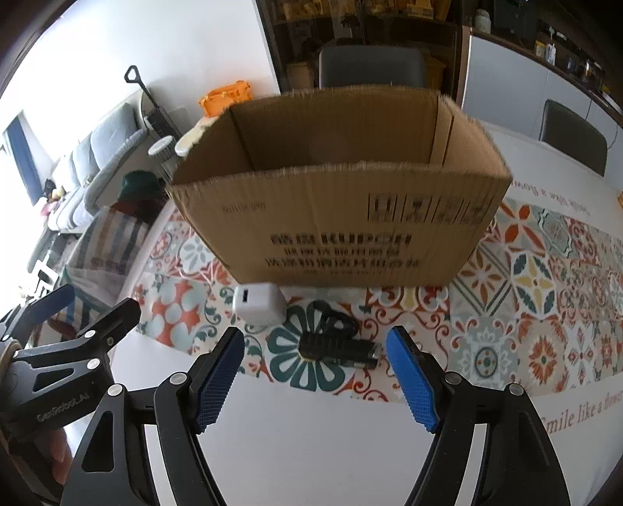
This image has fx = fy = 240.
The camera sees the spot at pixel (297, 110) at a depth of 21.5 cm.
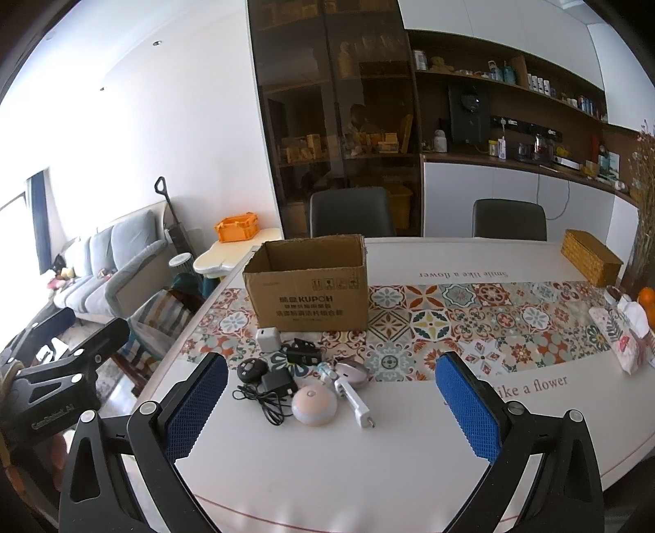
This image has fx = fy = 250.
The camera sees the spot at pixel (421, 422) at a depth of 32.7 cm.
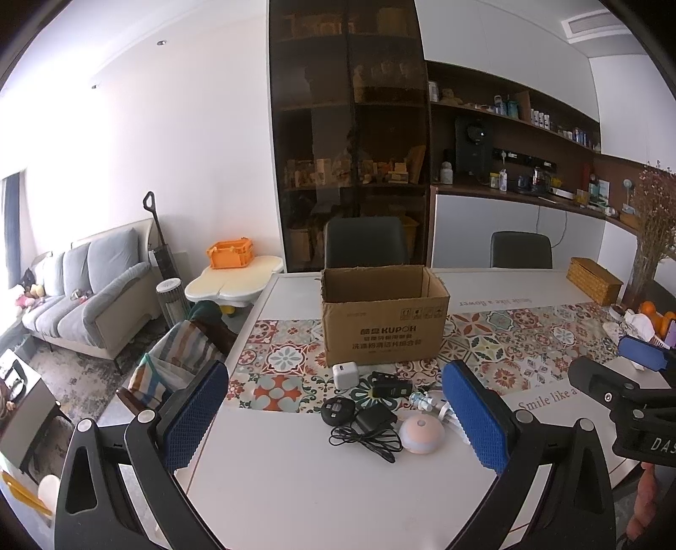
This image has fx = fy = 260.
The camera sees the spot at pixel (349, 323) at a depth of 45.4 cm.
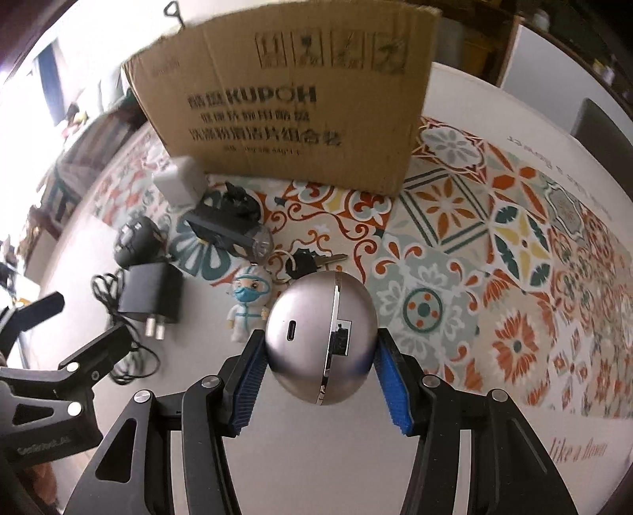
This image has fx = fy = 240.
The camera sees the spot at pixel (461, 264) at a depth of 17.1 cm.
